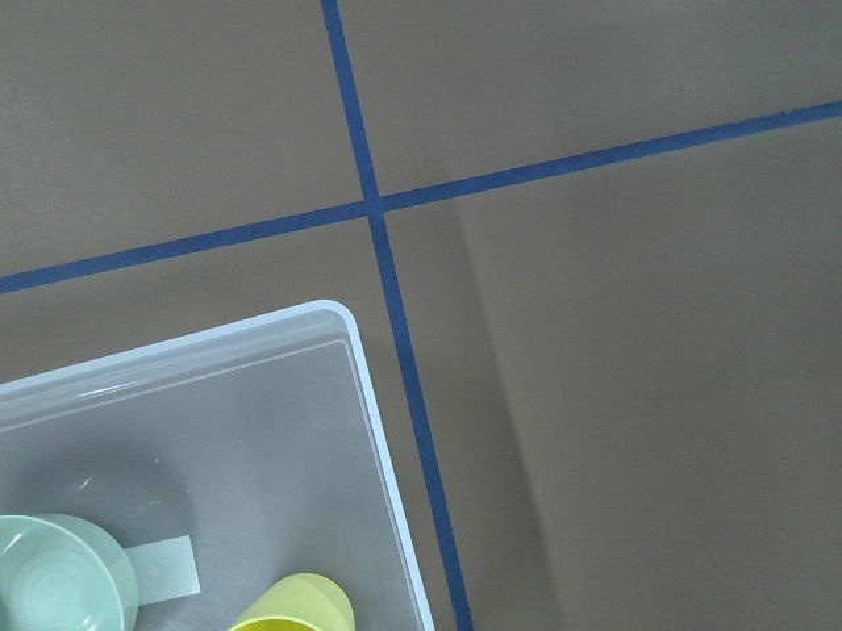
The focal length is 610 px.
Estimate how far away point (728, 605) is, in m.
0.371
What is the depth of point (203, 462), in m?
0.368
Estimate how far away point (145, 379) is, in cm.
36.8
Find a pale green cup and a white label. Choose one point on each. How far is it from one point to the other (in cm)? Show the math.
Pale green cup: pixel (61, 579), depth ≈ 36.4 cm
White label: pixel (165, 569), depth ≈ 36.5 cm
Gap in the image plane ≈ 6.2 cm
Depth gap = 36.5 - 36.4 = 0.1 cm
Straight-line distance = sqrt(gap in the image plane^2 + depth gap^2) = sqrt(6.2^2 + 0.1^2) = 6.2 cm
